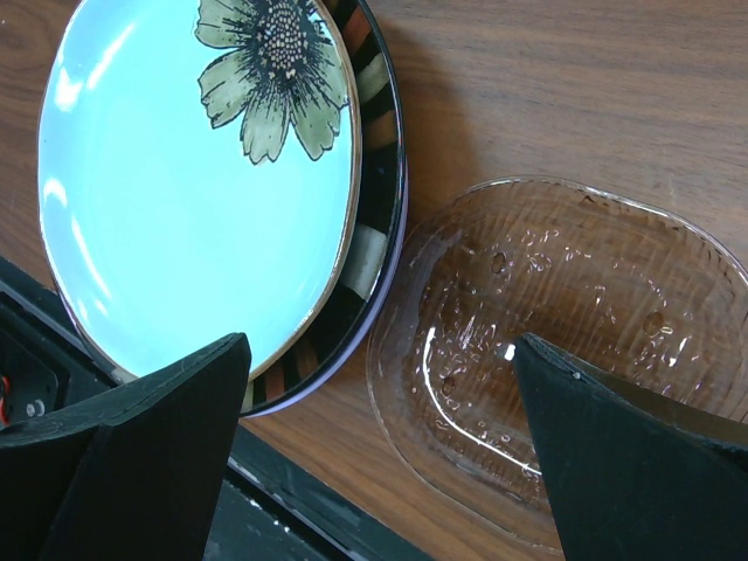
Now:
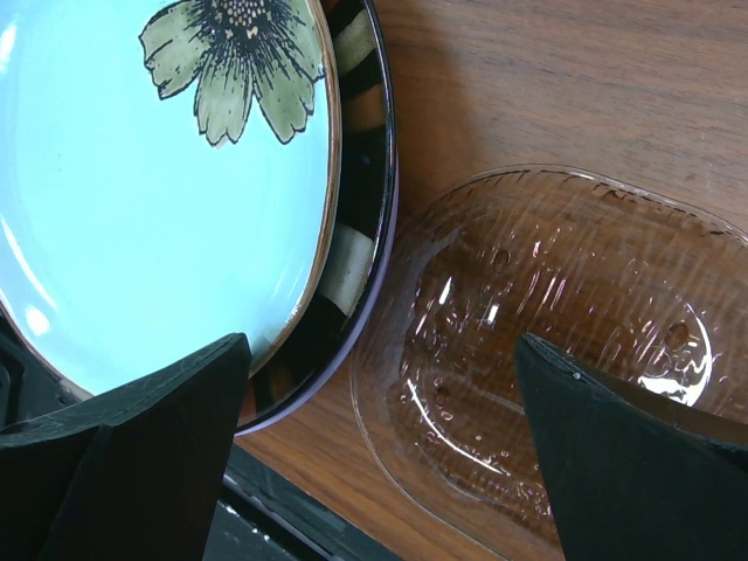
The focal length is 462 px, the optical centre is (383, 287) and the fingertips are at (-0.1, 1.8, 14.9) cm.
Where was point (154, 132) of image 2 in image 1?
[206, 155]
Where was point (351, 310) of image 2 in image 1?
[367, 296]
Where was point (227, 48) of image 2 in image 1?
[269, 86]
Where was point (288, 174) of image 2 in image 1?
[316, 186]
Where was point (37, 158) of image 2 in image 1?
[106, 178]
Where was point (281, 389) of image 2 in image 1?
[306, 371]
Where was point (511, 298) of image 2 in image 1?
[508, 295]
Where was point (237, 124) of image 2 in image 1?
[276, 146]
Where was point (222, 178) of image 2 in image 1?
[261, 191]
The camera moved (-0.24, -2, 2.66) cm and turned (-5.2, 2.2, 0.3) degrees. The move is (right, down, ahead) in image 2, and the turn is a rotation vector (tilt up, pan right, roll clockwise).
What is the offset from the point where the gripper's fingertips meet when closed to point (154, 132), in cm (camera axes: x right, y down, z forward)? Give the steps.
Same point in image 1: (206, 155)
Lens distortion: small
With the camera's turn undone = (206, 155) rotated by (5.2, -2.2, -0.3) degrees = (179, 107)
Disparity in x = 179 - 154 = 25 px
Pixels from centre = 179 - 383 = -204 px
Depth = (focal length * move right - pixels from centre * move ahead) / disparity = (462 * (-0.24) - (-204) * 2.66) / 25 = (-110.88 - (-542.64)) / 25 = 431.76 / 25 = 17.3 cm
Right of the camera ≈ -8.7 cm
Down from the camera ≈ -5.9 cm
Offset = (right, down, depth) - fingertips = (-8.7, -5.9, 17.3) - (-0.1, 1.8, 14.9) = (-8.6, -7.7, 2.4) cm
If I closed now, would that point be between the fingertips? no
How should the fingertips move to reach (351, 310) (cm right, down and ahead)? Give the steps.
Same point in image 1: (367, 296)
Lens distortion: small
With the camera's turn undone = (367, 296) rotated by (5.2, -2.2, -0.3) degrees = (349, 254)
Disparity in y = 254 - 310 = -56 px
Pixels from centre = 254 - 287 = -33 px
Depth = (focal length * move down - pixels from centre * move ahead) / disparity = (462 * (-2) - (-33) * 2.66) / (-56) = (-924 - (-87.78)) / (-56) = -836.22 / (-56) = 14.9 cm
Right of the camera = (x - centre x) * depth / focal length = (351 - 383) * 14.9 / 462 = -1.0 cm
Down from the camera = (y - centre y) * depth / focal length = (310 - 287) * 14.9 / 462 = 0.7 cm
Offset = (right, down, depth) - fingertips = (-1.0, 0.7, 14.9) - (-0.1, 1.8, 14.9) = (-0.9, -1.1, 0.0) cm
If I closed now, would that point be between the fingertips? maybe
